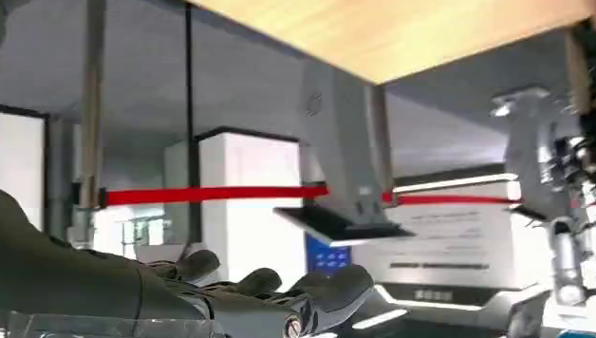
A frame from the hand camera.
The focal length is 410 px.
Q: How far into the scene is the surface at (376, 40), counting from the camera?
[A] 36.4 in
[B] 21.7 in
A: B
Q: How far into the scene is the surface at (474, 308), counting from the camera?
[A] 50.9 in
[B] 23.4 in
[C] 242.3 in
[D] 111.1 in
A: C
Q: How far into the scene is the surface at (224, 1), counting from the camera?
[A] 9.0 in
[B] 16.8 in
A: B
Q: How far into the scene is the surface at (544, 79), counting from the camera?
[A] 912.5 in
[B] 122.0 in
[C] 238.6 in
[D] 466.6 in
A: B
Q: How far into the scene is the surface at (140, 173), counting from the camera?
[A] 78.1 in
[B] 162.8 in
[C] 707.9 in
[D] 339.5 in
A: B
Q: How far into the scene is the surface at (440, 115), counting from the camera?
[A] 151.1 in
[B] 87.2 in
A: A
